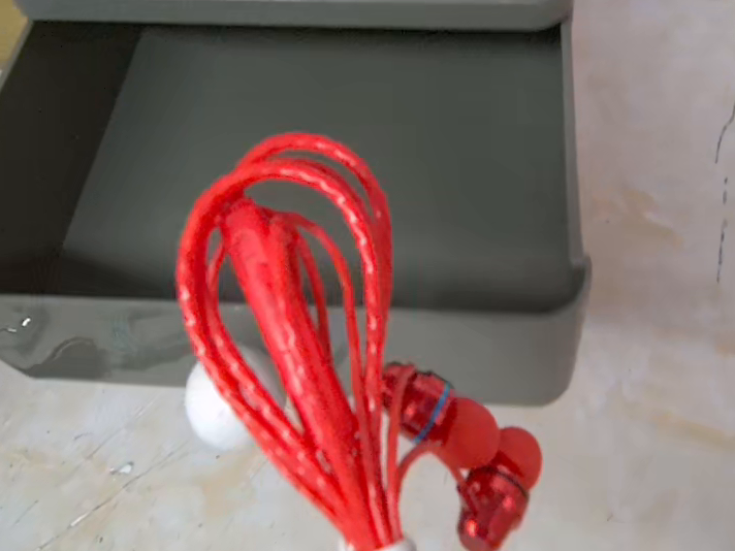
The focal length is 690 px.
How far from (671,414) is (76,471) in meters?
0.322

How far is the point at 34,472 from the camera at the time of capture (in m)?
0.397

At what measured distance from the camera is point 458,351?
189 millimetres

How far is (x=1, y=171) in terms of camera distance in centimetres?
24.0

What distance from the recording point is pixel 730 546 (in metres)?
0.320

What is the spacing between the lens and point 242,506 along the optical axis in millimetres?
368

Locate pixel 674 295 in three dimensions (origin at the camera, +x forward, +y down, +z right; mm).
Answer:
(385, 10, 175)

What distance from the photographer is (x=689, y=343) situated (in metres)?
0.371

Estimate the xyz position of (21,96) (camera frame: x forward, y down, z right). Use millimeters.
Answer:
(247, -58, -119)

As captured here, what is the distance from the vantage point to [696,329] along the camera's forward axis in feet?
1.225

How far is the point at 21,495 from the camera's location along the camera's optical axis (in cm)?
39.2

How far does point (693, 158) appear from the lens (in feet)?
1.402

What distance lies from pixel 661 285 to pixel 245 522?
0.850 ft

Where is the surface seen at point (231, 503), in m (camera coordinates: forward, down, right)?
(0.370, 0.111, -0.070)
